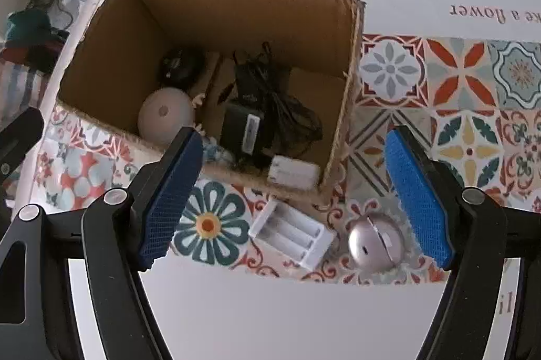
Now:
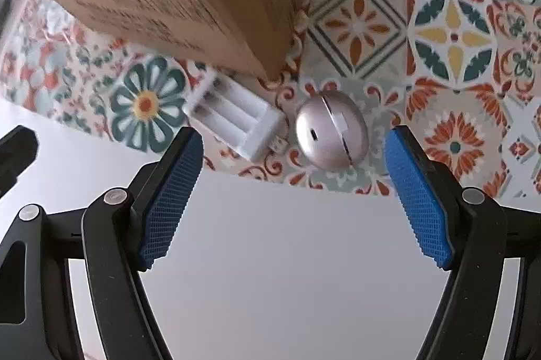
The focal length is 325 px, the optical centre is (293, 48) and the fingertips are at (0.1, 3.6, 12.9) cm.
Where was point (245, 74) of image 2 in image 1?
[299, 199]
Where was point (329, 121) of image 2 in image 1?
[377, 238]
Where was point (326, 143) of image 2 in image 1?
[375, 255]
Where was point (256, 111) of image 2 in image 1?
[313, 231]
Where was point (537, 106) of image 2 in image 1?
[534, 197]
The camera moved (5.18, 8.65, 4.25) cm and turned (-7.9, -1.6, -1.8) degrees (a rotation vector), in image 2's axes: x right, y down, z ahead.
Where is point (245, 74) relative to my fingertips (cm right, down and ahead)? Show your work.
Same point in image 1: (299, 199)
Lens distortion: too large to triangulate
Estimated depth ≈ 26.6 cm
Right of the camera = (x − centre x) × depth ÷ focal length = (245 − 293) × 26.6 ÷ 325 = -3.9 cm
Down from the camera = (y − centre y) × depth ÷ focal length = (74 − 48) × 26.6 ÷ 325 = 2.1 cm
Offset = (right, down, depth) − fingertips = (-3.9, 2.1, 26.6) − (0.1, 3.6, 12.9) = (-4.0, -1.5, 13.7) cm
Between the fingers? no
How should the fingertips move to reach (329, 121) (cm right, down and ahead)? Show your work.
Same point in image 1: (377, 238)
Lens distortion: too large to triangulate
Estimated depth ≈ 22.3 cm
Right of the camera = (x − centre x) × depth ÷ focal length = (329 − 293) × 22.3 ÷ 325 = 2.5 cm
Down from the camera = (y − centre y) × depth ÷ focal length = (121 − 48) × 22.3 ÷ 325 = 5.0 cm
Offset = (right, down, depth) − fingertips = (2.5, 5.0, 22.3) − (0.1, 3.6, 12.9) = (2.4, 1.4, 9.4) cm
Between the fingers? no
